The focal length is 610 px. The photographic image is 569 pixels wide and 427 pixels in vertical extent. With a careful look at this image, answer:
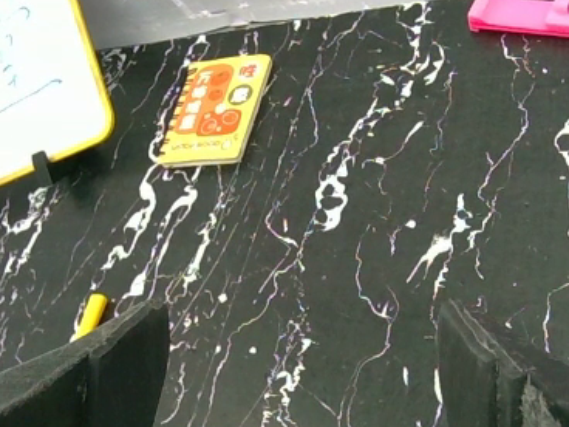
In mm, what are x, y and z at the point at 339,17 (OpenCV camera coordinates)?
(46, -160, 505)

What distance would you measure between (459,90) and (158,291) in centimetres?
25.4

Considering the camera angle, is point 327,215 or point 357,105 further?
point 357,105

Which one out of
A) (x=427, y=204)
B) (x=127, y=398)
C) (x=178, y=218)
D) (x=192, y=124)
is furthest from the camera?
(x=192, y=124)

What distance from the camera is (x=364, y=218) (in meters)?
0.391

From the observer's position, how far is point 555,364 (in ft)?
0.315

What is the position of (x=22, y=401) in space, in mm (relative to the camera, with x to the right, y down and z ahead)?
(-35, 25, 83)

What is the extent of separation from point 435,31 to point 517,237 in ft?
0.607

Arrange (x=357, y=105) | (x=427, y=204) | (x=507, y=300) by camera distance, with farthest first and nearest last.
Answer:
(x=357, y=105) → (x=427, y=204) → (x=507, y=300)

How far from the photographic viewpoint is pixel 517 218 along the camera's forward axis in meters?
0.339

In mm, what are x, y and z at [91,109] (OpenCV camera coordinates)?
(-161, -88, 532)

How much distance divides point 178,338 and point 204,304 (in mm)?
29

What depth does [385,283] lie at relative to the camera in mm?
359

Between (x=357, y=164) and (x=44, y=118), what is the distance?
0.294m

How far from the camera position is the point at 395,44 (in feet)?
1.503

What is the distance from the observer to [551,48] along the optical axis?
0.387m

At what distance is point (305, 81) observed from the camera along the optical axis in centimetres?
48.4

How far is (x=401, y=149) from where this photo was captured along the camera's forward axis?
15.94 inches

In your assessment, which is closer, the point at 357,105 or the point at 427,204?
the point at 427,204

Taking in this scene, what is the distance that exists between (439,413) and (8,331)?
14.15 inches

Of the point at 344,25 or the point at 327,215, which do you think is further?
the point at 344,25

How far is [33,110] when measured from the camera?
55.3cm

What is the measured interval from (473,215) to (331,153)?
12.0 centimetres
